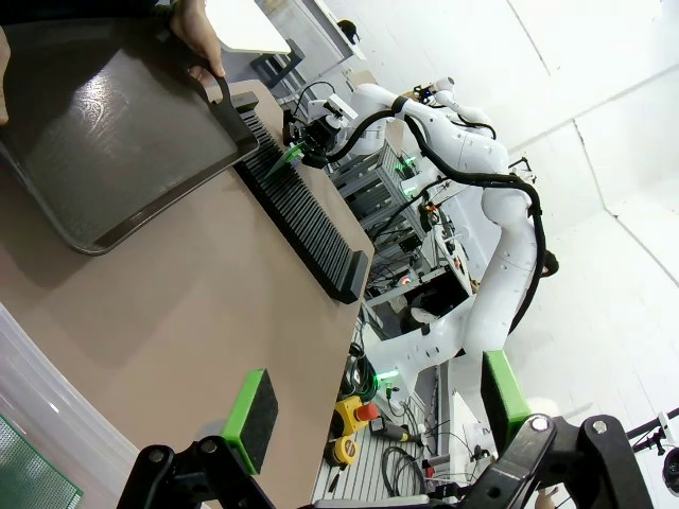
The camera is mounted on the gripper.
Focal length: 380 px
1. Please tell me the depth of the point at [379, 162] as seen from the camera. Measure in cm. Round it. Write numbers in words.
two hundred forty-six centimetres
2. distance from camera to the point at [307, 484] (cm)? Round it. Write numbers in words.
forty-nine centimetres
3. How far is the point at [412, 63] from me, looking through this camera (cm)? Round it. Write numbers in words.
three hundred fifty-one centimetres
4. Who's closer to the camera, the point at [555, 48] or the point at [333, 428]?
the point at [333, 428]
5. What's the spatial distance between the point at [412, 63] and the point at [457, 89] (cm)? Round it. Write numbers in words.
fifty-four centimetres
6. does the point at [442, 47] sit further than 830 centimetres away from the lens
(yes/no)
no
